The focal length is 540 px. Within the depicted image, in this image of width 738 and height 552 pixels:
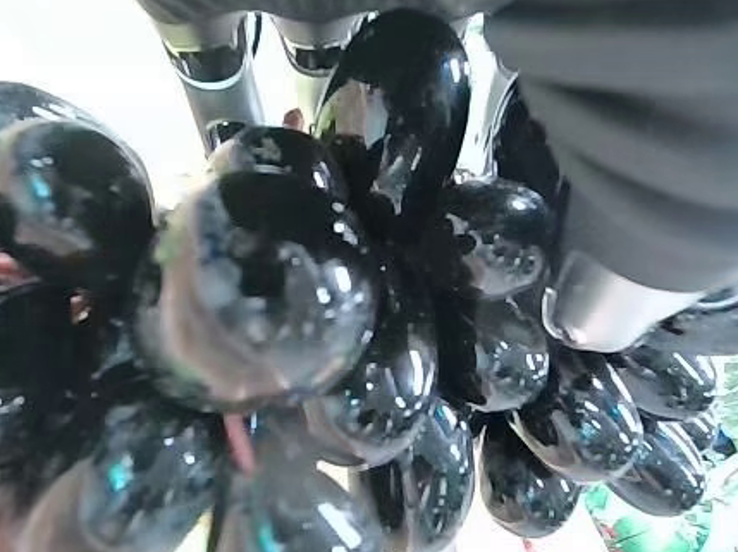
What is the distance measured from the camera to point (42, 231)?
0.206ft

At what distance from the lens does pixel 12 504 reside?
0.200 ft

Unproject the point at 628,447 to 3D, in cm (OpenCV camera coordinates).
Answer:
(4.4, 2.9, 8.9)

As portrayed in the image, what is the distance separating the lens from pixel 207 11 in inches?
2.94

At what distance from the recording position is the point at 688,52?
0.039m

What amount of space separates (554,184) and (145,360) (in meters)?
0.058

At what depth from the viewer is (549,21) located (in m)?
0.044

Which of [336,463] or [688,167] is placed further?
[336,463]

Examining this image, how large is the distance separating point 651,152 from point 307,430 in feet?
0.156

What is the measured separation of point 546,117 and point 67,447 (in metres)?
0.061

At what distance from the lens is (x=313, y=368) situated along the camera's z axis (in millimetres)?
56

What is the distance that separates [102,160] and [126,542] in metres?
0.044

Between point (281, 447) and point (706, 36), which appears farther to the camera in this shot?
point (281, 447)

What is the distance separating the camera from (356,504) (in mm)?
65

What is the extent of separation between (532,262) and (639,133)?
28mm

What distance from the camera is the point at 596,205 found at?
0.181ft

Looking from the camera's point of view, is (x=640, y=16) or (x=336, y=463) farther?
(x=336, y=463)

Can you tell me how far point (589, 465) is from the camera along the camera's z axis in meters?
0.088

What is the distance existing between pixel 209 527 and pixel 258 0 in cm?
6.5

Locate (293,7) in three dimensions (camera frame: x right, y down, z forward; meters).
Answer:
(-0.009, -0.033, 0.070)

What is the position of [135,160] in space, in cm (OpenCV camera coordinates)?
(-3.0, -1.5, 7.3)
